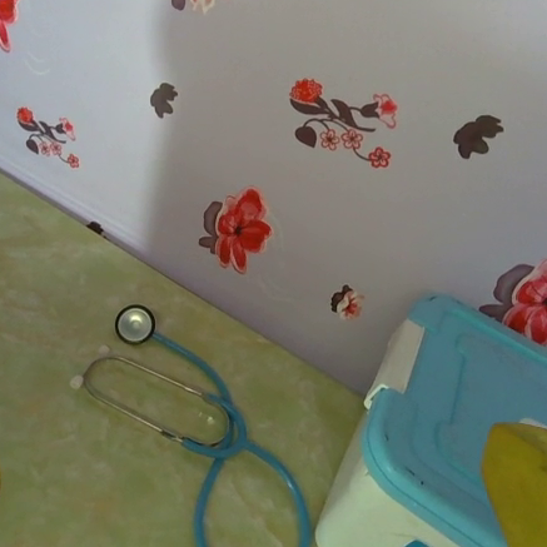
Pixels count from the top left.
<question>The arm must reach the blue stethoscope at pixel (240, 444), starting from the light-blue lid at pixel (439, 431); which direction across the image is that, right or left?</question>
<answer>left</answer>
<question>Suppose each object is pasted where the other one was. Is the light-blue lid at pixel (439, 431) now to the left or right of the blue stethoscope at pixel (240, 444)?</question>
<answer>left</answer>
